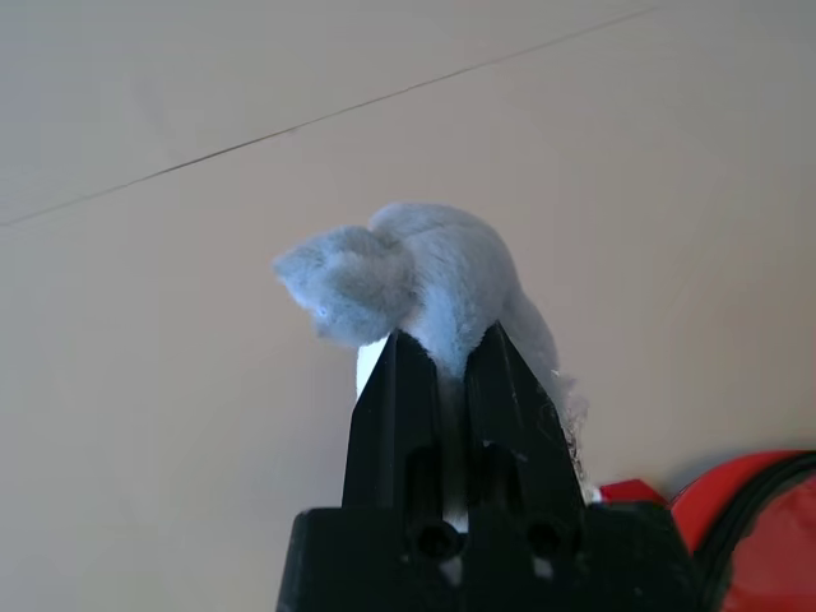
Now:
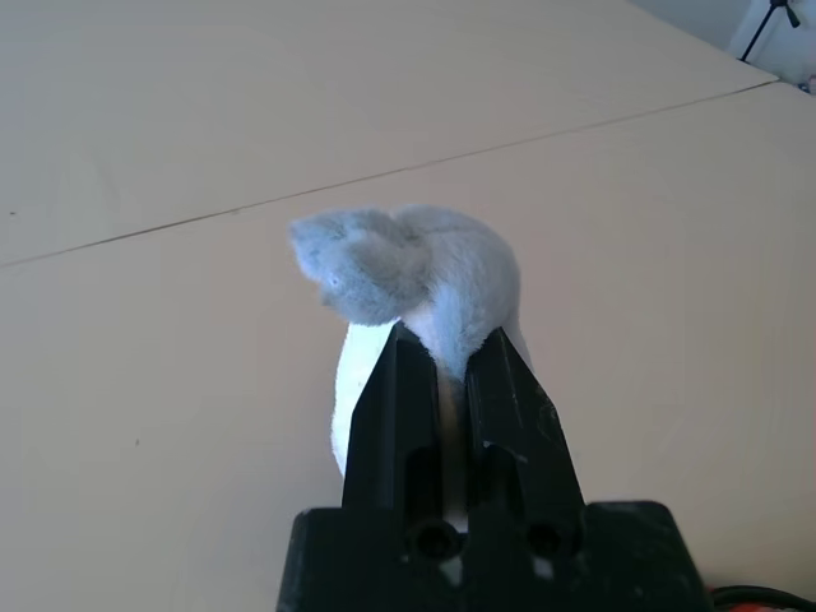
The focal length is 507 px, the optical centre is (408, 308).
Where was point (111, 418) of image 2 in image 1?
[214, 332]
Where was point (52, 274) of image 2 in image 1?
[133, 205]
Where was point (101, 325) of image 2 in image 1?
[188, 249]
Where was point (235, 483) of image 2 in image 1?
[340, 383]
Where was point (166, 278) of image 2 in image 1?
[240, 200]
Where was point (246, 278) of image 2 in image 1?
[318, 194]
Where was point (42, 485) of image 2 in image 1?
[165, 393]
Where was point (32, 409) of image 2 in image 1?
[141, 328]
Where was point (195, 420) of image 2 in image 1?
[293, 328]
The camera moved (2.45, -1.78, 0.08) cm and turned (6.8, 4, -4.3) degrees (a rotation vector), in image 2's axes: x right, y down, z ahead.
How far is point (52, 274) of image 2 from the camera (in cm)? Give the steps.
In image 1: (133, 205)
Lens distortion: small
Corrected for the turn = (133, 205) rotated by (-6.8, -4, 4.3) degrees = (98, 242)
Disparity in x = 98 - 52 = 46 px
Pixels from centre = 98 - 408 = -310 px
Depth = (focal length × move right - pixels from centre × move ahead) / disparity = (507 × 2.45 - (-310) × 0.08) / 46 = (1242.15 - (-24.8)) / 46 = 1266.95 / 46 = 27.5 cm
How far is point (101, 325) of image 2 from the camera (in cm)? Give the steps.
In image 1: (188, 249)
Lens distortion: small
Corrected for the turn = (188, 249) rotated by (-6.8, -4, 4.3) degrees = (150, 290)
Disparity in x = 150 - 101 = 49 px
Pixels from centre = 150 - 408 = -258 px
Depth = (focal length × move right - pixels from centre × move ahead) / disparity = (507 × 2.45 - (-258) × 0.08) / 49 = (1242.15 - (-20.64)) / 49 = 1262.79 / 49 = 25.8 cm
